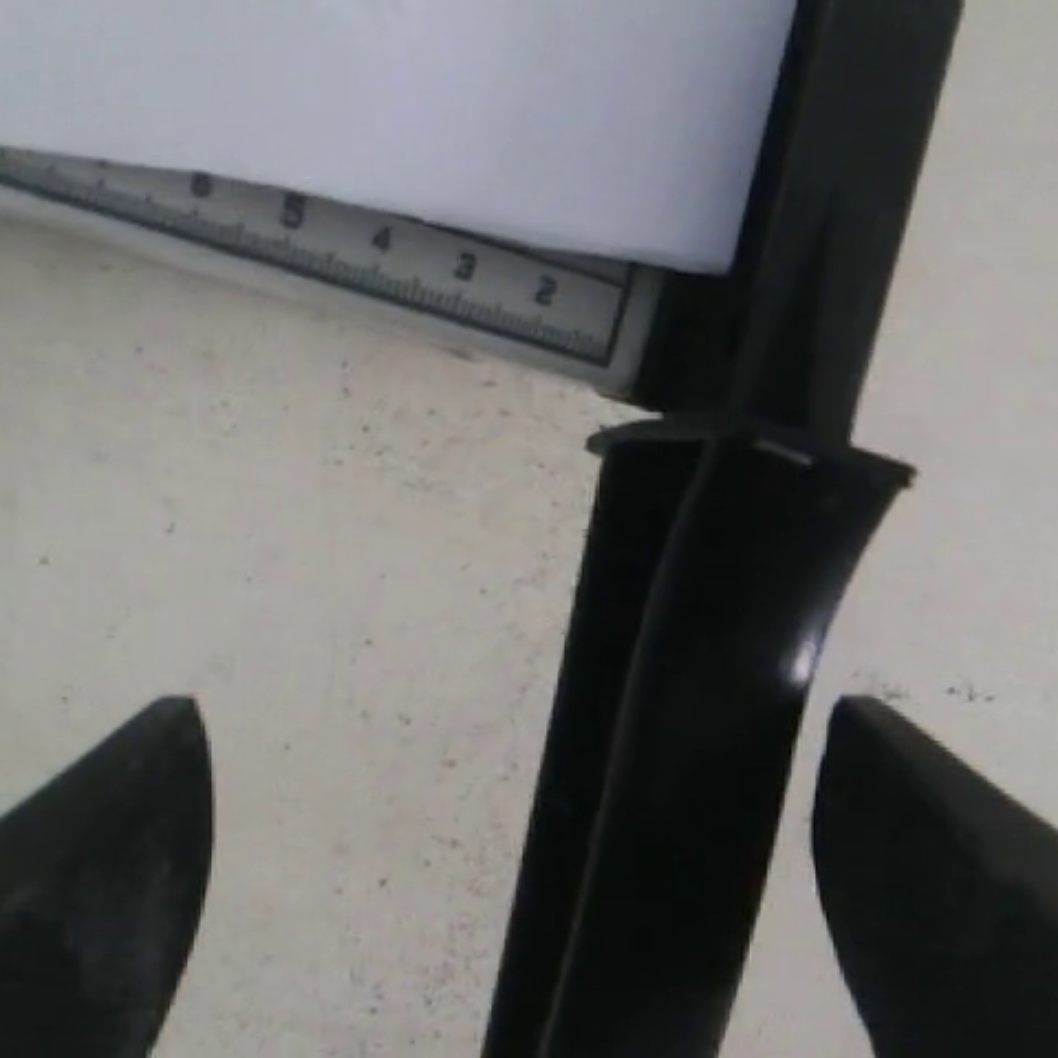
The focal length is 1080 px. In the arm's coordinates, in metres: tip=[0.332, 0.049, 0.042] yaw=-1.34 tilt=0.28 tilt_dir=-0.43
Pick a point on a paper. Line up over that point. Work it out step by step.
Paper: at (589, 126)
Where the gripper would land: (456, 636)
Gap right in the image ≈ 0.009 m
Gap up in the image ≈ 0.072 m
Image right, in the arm's axes = (cos(yaw), sin(yaw)) = (cos(-1.34), sin(-1.34)) = (0.229, -0.973)
Image up, in the arm's axes = (-sin(yaw), cos(yaw)) = (0.973, 0.229)
Move = gap right · image right + gap up · image up = 0.009 · (0.229, -0.973) + 0.072 · (0.973, 0.229) = (0.072, 0.008) m
Target = tip + move = (0.332, 0.049) + (0.072, 0.008) = (0.404, 0.057) m
Length of the move = √(0.072² + 0.008²) = 0.072 m
Lined up before moving (within 0.02 m)? 0.072 ≥ 0.02, so no
